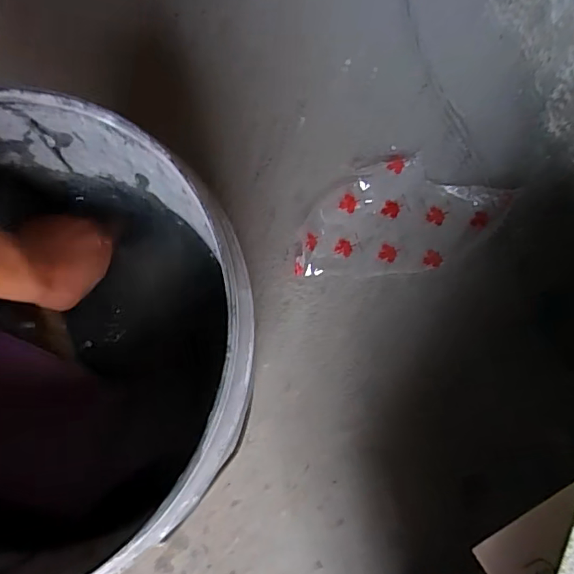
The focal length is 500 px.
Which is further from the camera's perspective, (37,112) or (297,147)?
(297,147)

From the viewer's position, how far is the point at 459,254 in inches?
25.76

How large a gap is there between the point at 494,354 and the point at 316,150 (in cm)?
35.7

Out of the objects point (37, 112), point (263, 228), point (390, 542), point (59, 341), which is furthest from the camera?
point (263, 228)

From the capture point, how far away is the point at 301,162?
2.292 ft

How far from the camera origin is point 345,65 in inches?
28.83

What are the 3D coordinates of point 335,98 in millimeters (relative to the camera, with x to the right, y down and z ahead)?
(71, -274, 727)

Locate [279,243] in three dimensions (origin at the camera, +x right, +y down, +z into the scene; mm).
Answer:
(-10, -59, 668)

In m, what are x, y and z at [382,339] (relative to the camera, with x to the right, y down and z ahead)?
(0.122, 0.066, 0.636)

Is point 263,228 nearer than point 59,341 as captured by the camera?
No

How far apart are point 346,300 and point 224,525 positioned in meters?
0.312

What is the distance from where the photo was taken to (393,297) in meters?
0.651

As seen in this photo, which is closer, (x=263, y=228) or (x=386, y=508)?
(x=386, y=508)

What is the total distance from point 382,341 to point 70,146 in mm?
424

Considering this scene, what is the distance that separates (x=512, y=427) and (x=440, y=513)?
129 mm

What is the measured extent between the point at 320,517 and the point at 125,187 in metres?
0.435

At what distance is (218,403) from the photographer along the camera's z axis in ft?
0.858

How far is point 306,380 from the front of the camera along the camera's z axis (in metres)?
0.633

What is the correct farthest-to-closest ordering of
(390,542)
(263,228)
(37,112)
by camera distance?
(263,228) > (390,542) > (37,112)

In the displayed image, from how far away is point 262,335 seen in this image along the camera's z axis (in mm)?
646

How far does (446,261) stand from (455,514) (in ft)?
1.000

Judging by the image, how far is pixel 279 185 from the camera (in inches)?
27.12

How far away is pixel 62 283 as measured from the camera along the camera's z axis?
1.290ft
